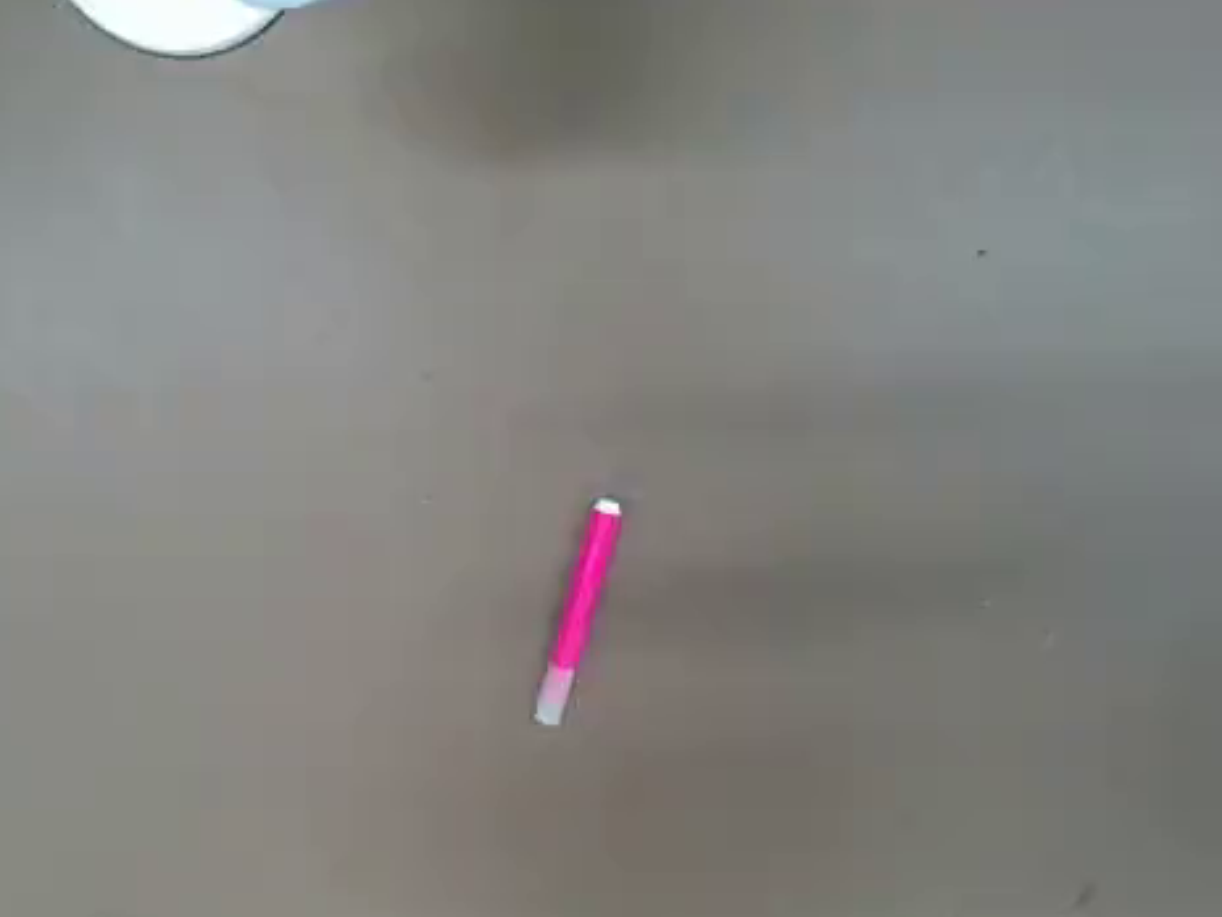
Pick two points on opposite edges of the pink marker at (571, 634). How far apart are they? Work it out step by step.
True span ≈ 13.3 cm
Endpoints: (545, 722), (612, 500)
Span in the image = √((612 - 545)² + (722 - 500)²) = 232 px
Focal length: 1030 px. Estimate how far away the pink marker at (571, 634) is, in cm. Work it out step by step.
Distance = focal length × true span / span in the image = 1030 × 13.3 / 232 = 59.0 cm
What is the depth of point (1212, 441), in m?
0.563
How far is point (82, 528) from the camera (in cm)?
56.7
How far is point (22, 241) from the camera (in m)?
0.529
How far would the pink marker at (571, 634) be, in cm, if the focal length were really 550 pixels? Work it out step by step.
Distance = focal length × true span / span in the image = 550 × 13.3 / 232 = 31.5 cm
